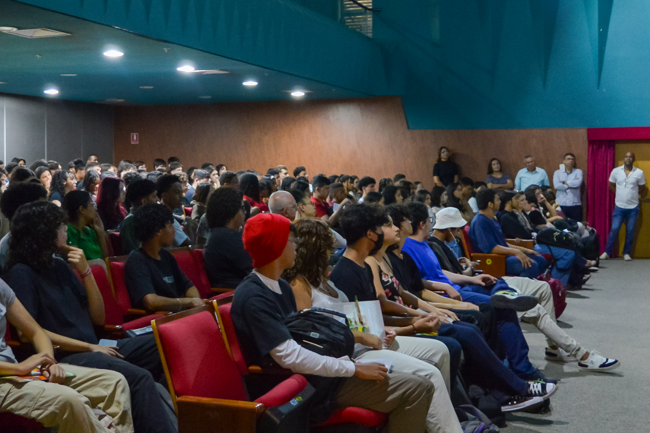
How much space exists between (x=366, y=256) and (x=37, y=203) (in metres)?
1.69

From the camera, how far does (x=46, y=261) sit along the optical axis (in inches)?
142

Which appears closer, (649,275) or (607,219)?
(649,275)

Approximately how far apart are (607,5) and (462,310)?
10.4 metres

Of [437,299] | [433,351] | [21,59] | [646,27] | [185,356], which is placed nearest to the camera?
[185,356]

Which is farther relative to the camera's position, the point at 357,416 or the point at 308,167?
the point at 308,167

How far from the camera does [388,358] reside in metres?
3.49

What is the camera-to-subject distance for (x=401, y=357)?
11.5 ft

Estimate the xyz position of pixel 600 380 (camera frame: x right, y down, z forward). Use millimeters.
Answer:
(1801, 1074, 5459)

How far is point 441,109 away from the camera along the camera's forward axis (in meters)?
14.8

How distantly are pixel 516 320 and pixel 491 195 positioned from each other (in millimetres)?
2533

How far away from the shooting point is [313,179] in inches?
423

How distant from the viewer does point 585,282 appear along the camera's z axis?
1055 centimetres

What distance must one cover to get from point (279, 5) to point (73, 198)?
657cm

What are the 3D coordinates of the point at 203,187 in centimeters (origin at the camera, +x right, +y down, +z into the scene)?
(-118, -28, 785)

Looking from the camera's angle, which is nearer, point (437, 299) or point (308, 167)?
point (437, 299)

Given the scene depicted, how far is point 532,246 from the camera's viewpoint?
8402 mm

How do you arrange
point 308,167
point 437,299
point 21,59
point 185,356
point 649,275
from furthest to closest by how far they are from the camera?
1. point 308,167
2. point 649,275
3. point 21,59
4. point 437,299
5. point 185,356

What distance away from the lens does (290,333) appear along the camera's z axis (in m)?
3.18

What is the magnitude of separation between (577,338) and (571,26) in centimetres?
849

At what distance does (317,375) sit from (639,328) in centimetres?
498

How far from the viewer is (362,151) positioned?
15533 millimetres

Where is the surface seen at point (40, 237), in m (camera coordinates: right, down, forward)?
(-1.25, 0.09, 3.53)
